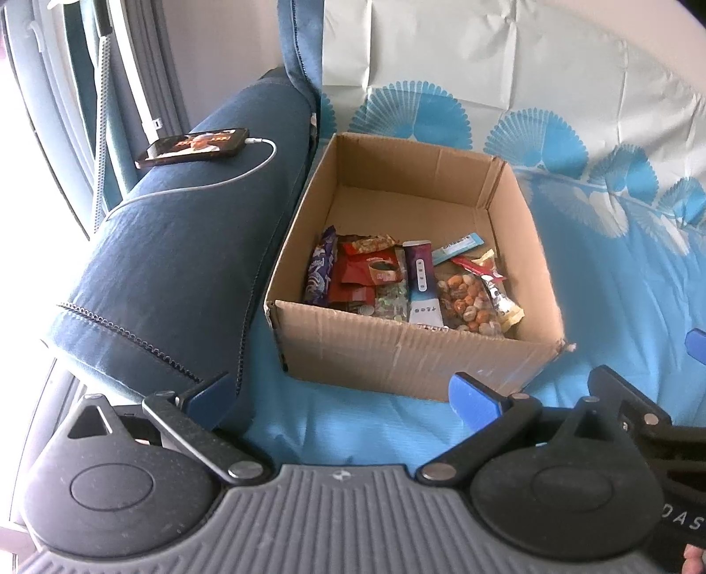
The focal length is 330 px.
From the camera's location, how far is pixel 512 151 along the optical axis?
621mm

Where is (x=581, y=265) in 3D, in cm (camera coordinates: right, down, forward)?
(43.5, -5.5, 48.5)

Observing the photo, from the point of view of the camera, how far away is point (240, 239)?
0.357 meters

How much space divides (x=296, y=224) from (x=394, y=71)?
1.540 feet

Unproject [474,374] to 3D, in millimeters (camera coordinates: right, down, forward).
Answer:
(130, 79, 304)

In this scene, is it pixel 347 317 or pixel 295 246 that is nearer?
pixel 347 317

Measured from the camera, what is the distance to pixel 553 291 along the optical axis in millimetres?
288

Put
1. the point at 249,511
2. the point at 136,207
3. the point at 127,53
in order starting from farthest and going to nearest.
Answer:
the point at 127,53 > the point at 136,207 > the point at 249,511

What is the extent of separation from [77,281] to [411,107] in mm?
669

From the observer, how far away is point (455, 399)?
126mm

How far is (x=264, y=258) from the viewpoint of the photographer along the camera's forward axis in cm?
42.7

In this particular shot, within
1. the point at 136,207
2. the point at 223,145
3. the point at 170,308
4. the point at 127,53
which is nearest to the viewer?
the point at 170,308

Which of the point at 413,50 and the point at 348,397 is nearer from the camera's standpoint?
the point at 348,397

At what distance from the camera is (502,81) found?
1.750 ft

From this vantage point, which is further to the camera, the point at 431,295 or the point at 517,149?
the point at 517,149

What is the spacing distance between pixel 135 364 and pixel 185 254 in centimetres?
12.1

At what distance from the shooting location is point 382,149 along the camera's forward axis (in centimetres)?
48.8

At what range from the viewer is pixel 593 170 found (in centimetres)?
58.9

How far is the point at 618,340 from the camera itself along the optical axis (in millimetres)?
387

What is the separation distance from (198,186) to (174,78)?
761mm

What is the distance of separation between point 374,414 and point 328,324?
135mm

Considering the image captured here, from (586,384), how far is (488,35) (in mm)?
677

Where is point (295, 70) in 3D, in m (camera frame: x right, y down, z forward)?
(-0.105, -0.484, 0.585)
